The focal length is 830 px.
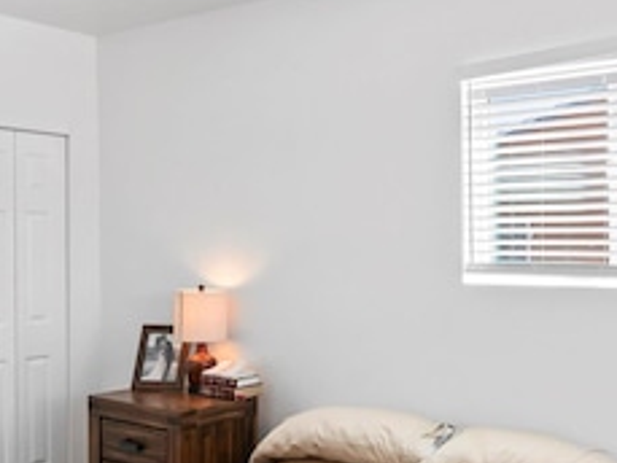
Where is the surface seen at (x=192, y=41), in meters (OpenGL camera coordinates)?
(-0.56, 0.96, -4.33)

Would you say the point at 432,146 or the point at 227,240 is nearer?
the point at 432,146

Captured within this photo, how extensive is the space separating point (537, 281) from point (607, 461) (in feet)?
2.43

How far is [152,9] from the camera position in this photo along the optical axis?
4.24 m

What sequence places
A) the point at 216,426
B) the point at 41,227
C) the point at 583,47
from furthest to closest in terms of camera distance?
the point at 41,227
the point at 216,426
the point at 583,47

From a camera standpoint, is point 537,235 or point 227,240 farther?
point 227,240

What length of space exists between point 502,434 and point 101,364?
264 centimetres

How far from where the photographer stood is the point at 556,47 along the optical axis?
302 cm

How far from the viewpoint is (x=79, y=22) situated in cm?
453

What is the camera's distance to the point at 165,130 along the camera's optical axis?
4.46m

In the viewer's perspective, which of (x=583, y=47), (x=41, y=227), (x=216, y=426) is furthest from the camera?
(x=41, y=227)

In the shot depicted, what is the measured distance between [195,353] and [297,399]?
58cm

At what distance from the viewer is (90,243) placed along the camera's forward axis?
15.8 feet

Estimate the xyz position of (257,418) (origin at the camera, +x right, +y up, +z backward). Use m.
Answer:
(-0.22, -0.88, -3.97)

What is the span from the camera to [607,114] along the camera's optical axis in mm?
2933

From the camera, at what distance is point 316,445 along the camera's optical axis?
3.28 m

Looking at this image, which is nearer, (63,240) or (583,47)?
(583,47)

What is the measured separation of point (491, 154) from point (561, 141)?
304 millimetres

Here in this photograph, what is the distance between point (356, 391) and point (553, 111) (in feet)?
4.81

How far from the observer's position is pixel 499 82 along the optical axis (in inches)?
127

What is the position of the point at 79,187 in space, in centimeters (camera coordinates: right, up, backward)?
(-123, 24, -476)

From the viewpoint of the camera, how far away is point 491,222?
3.26 meters

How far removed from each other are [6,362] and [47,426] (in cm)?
43
